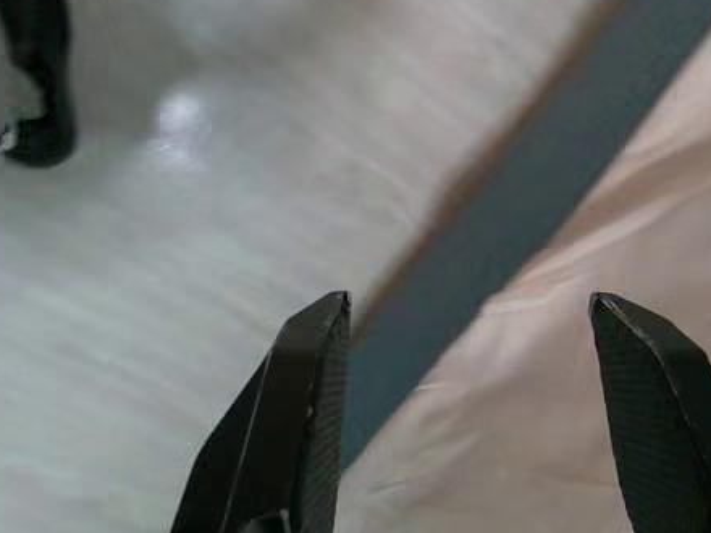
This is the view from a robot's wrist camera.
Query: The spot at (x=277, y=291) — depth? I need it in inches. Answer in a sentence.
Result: The spot at (x=277, y=291) lies at roughly 26.2 in from the camera.
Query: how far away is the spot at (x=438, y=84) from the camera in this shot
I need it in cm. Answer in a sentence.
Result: The estimated depth of the spot at (x=438, y=84) from the camera is 60.4 cm.
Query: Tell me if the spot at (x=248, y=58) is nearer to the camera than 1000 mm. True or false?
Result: True.
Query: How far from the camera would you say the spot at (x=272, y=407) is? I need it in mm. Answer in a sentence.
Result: The z-distance from the camera to the spot at (x=272, y=407) is 80 mm.
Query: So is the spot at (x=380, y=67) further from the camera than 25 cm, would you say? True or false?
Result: True.
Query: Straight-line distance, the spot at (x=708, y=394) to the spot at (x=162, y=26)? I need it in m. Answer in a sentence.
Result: The vector from the spot at (x=708, y=394) to the spot at (x=162, y=26) has a length of 0.566 m.
